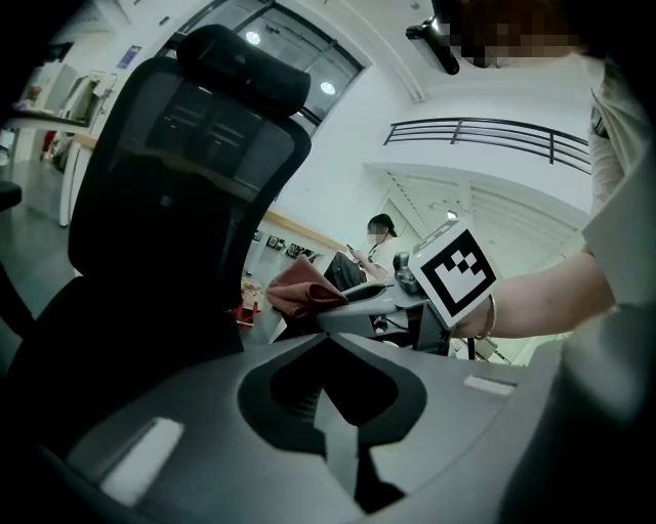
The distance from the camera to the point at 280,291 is 0.18 m.
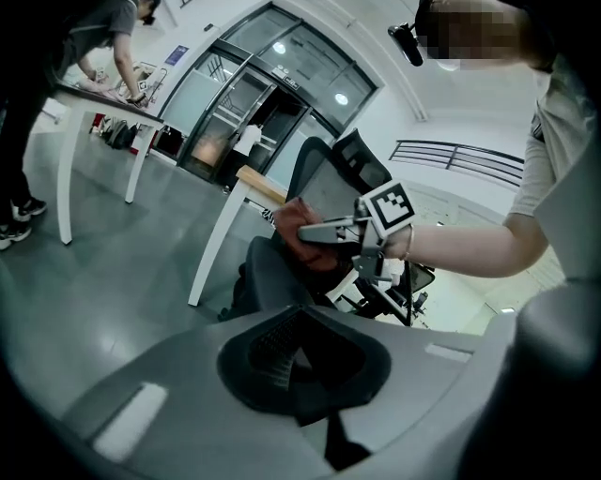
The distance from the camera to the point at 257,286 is 0.15 m.
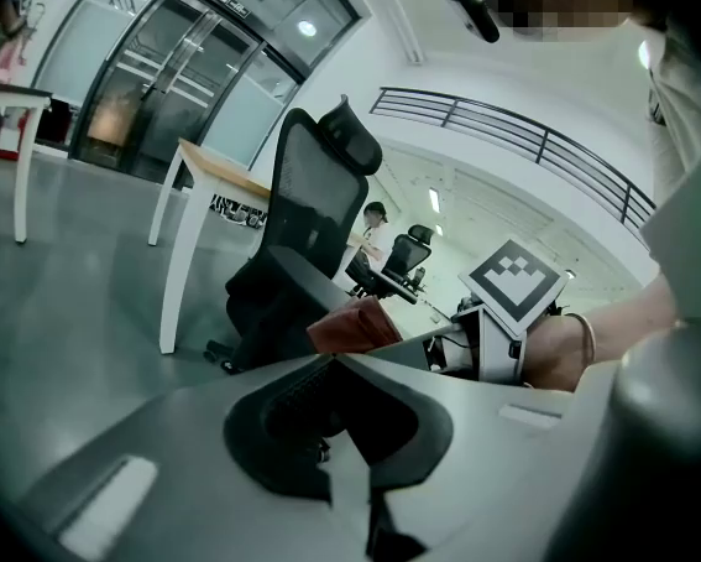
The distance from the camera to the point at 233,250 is 1.56 m.
